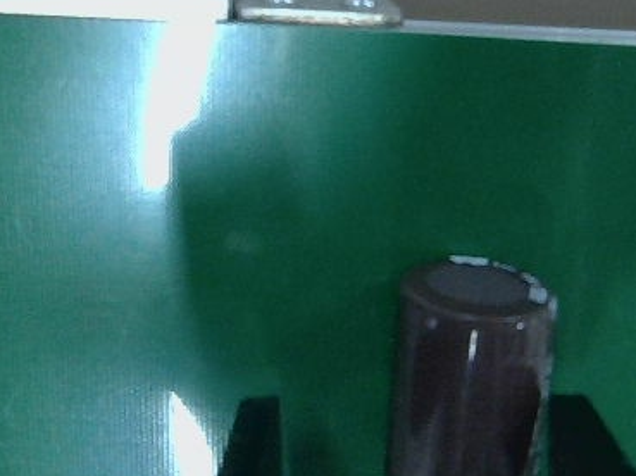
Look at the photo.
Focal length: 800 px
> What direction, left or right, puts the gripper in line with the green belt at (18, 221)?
Left
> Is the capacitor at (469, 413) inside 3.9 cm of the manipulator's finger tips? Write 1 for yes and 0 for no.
1
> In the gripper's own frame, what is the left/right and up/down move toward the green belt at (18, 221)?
Left by 8.0 cm / up by 4.3 cm
